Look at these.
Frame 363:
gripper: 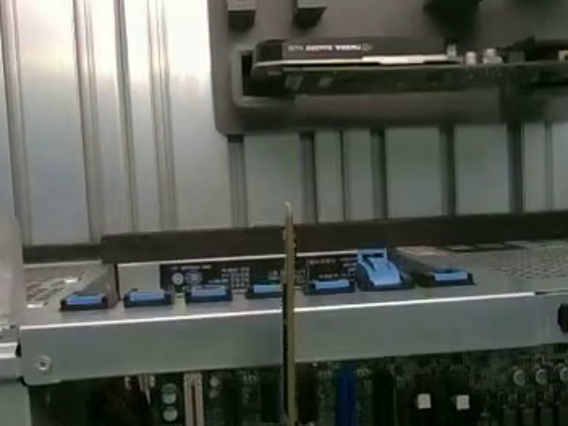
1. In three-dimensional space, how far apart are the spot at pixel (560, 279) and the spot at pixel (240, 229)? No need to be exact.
0.17 metres
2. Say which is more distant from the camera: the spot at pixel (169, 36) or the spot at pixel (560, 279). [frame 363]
the spot at pixel (169, 36)
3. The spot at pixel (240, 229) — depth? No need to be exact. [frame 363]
0.34 metres
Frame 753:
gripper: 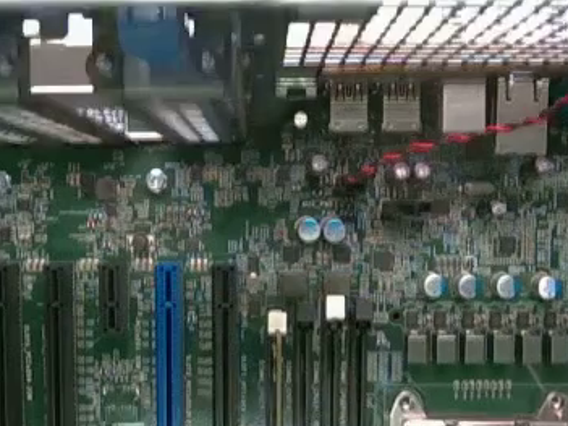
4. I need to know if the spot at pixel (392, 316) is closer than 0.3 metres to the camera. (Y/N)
Y
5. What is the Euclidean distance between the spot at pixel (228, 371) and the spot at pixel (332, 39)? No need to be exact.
0.12 metres
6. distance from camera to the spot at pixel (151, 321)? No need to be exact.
0.24 metres
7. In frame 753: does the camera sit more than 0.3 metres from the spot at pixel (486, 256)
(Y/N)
N
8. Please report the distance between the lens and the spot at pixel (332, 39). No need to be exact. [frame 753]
0.17 metres
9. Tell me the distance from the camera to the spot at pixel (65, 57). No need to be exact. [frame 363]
0.34 metres
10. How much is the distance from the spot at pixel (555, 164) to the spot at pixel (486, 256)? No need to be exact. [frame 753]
0.04 metres
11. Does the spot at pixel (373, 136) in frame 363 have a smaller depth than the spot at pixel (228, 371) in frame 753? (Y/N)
N
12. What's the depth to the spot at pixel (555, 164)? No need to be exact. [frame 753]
0.24 metres
